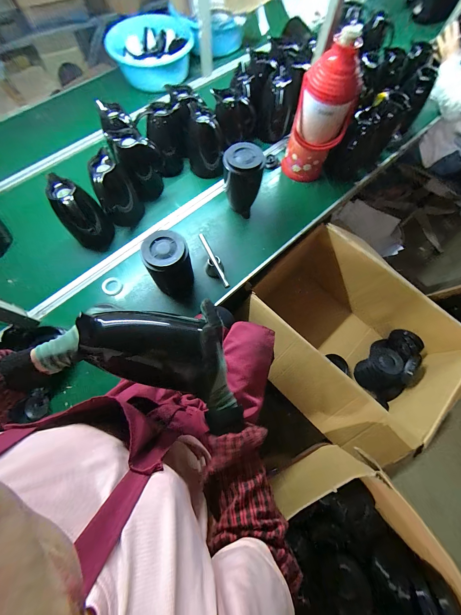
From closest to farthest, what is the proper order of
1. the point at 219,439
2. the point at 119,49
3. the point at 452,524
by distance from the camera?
the point at 219,439
the point at 119,49
the point at 452,524

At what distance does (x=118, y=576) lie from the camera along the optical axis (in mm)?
174

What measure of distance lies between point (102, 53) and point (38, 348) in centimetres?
186.6

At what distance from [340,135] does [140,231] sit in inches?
28.27

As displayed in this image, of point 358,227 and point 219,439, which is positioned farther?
point 358,227

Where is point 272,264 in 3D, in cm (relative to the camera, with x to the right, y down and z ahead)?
(15.4, -15.9, 86.7)

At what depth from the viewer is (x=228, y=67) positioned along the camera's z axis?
1090 millimetres

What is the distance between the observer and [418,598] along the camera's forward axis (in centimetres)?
54.1

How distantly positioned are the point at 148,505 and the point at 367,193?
7.030 ft

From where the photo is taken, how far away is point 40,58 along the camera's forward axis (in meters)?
1.399

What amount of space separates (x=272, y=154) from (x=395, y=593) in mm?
1362

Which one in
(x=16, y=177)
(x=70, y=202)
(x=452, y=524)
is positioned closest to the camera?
(x=70, y=202)

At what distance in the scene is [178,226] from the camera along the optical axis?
83.7 centimetres

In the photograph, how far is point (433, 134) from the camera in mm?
1121

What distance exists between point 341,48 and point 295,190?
377 mm

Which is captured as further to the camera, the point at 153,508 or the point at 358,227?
the point at 358,227

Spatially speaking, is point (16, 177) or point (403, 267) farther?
point (403, 267)

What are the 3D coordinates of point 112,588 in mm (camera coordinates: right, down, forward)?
(-84, 199, 167)

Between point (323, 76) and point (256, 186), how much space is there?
30.6 cm

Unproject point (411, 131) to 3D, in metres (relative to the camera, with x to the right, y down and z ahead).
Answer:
(0.755, -0.734, 0.984)

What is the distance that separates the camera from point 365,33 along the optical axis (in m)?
0.924

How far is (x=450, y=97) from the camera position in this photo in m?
0.939

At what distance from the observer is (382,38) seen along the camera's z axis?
0.939 meters
